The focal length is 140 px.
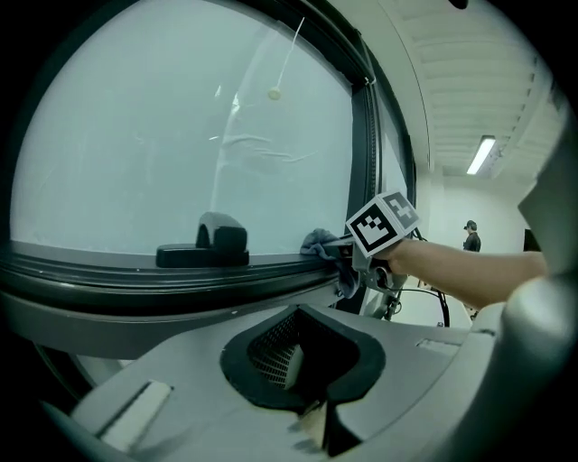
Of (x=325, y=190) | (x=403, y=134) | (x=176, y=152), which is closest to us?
(x=176, y=152)

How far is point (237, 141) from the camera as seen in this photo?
0.630 ft

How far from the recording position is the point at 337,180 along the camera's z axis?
0.372 meters

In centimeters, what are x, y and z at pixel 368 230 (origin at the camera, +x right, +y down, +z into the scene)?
(10.9, -0.1, 17.6)

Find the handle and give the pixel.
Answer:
(212, 243)

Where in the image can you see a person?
[470,235]

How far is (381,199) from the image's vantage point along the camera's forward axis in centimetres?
16.0

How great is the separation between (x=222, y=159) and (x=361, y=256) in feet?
0.882

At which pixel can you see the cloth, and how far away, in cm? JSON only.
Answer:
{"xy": [321, 241], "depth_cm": 30.5}

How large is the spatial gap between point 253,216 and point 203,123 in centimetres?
17.2

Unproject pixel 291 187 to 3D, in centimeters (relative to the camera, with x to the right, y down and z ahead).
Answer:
(0.2, -9.1, 27.4)

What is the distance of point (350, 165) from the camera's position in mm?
413

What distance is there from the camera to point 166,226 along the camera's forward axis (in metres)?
0.149

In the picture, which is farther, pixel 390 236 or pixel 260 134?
pixel 260 134

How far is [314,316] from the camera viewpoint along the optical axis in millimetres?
83

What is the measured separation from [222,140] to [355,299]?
21.84 inches

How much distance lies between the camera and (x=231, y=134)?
18.5cm

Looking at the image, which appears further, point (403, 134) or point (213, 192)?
point (403, 134)

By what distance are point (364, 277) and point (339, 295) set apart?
0.133 m

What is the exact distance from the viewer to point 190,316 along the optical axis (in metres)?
0.115
